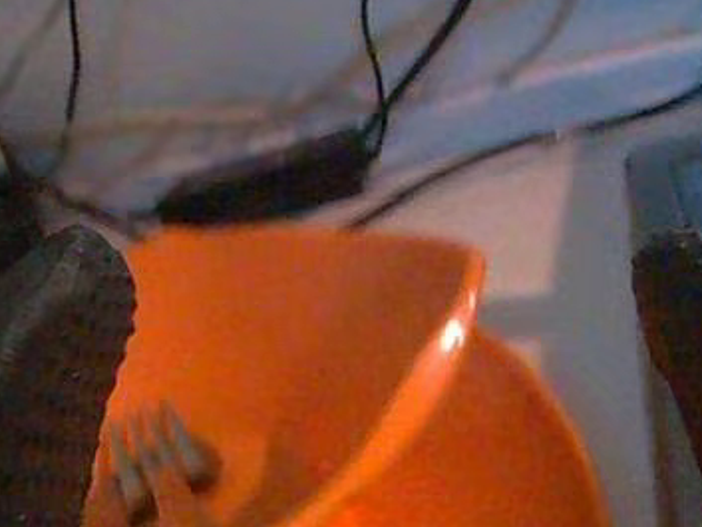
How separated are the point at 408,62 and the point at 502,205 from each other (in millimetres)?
117

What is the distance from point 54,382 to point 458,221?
0.34m

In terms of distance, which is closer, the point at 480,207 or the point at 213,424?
the point at 213,424

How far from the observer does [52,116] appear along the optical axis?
57.1 cm

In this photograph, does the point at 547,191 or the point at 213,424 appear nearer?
the point at 213,424

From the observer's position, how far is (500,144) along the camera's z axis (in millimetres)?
472

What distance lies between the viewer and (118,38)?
52.4 centimetres

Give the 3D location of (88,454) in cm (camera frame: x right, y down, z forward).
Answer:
(-2.8, 2.1, 8.7)

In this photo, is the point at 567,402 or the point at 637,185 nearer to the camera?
the point at 567,402

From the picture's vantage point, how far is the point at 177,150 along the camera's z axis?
0.55 meters

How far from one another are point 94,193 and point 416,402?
0.47 meters

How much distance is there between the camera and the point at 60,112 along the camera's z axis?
567 millimetres

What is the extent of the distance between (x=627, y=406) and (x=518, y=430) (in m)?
0.04

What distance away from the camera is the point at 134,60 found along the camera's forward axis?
1.731 feet

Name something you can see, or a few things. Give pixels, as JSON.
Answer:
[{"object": "orange bowl", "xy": [319, 331]}]

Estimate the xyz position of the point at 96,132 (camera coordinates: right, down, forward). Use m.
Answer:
(-0.183, -0.095, 0.566)

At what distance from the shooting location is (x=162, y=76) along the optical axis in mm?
527

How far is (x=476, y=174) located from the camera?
45.4 centimetres
